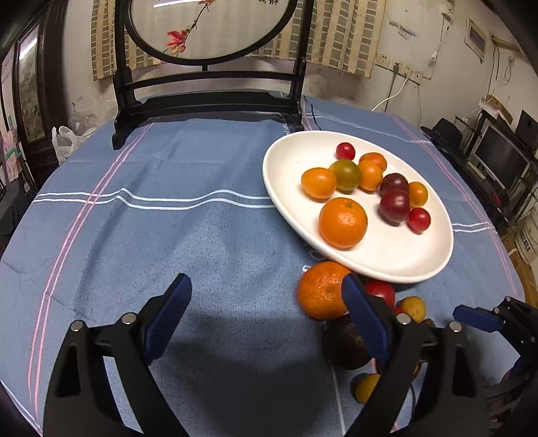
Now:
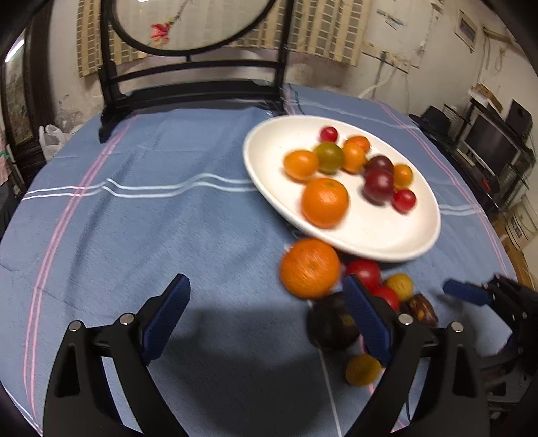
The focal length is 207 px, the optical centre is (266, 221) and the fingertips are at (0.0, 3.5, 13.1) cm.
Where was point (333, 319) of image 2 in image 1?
[347, 340]
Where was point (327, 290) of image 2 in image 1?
[342, 311]
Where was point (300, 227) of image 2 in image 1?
[317, 247]
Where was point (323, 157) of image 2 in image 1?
[340, 175]
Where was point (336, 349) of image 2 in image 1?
[348, 368]
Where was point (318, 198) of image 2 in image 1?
[337, 218]
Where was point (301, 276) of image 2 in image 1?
[318, 297]
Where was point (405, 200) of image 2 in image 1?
[420, 219]
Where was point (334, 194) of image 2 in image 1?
[352, 215]
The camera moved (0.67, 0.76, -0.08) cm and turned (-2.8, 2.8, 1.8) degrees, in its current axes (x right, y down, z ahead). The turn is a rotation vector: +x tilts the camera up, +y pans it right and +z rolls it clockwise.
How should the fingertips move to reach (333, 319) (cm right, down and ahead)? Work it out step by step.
In image 1: (347, 340)
Lens distortion: too large to triangulate
Estimated depth ≈ 12.1 cm
Right of the camera ≈ 4.5 cm
Down from the camera ≈ 6.6 cm
Offset = (right, down, depth) - fingertips = (4.5, 6.6, 12.1) - (0.0, 3.5, 13.1) = (4.5, 3.1, -1.0) cm
Between the fingers? no
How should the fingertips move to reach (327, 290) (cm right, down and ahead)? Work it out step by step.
In image 1: (342, 311)
Lens distortion: too large to triangulate
Estimated depth ≈ 13.6 cm
Right of the camera ≈ 4.3 cm
Down from the camera ≈ 4.9 cm
Offset = (right, down, depth) - fingertips = (4.3, 4.9, 13.6) - (0.0, 3.5, 13.1) = (4.3, 1.4, 0.5) cm
Between the fingers? maybe
